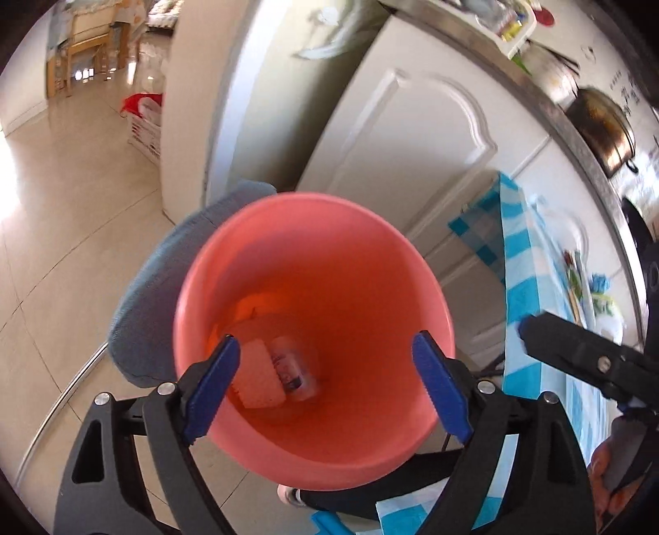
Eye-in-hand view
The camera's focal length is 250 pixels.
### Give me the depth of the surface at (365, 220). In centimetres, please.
23.2 centimetres.

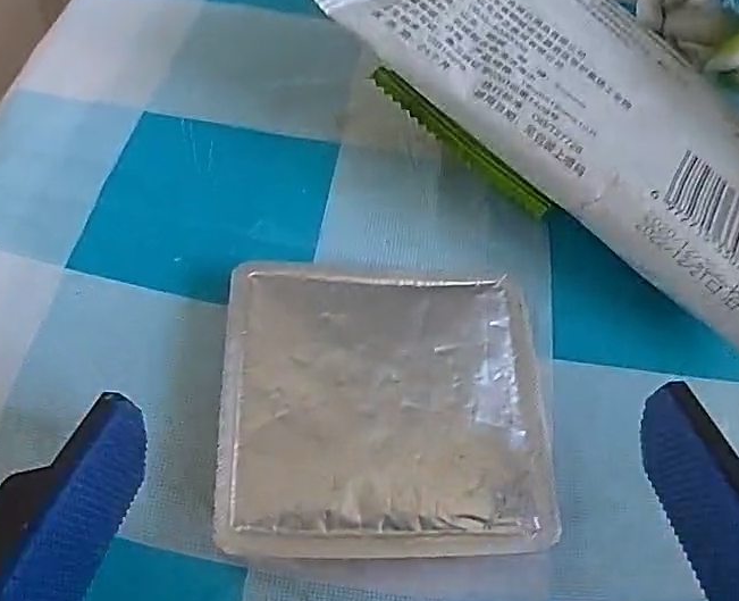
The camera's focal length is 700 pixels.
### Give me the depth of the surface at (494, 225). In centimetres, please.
17.4 centimetres.

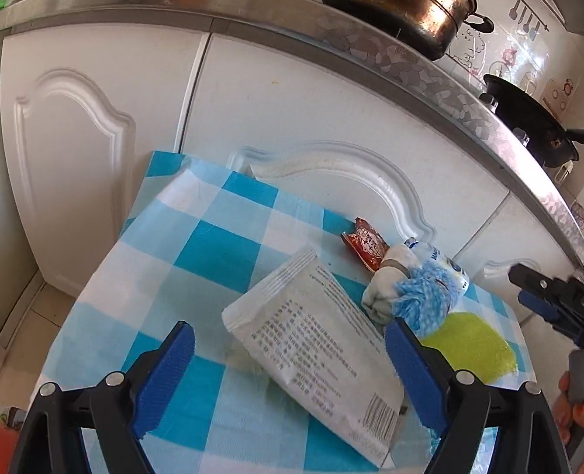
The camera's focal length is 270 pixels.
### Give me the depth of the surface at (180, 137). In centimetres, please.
27.1 centimetres.

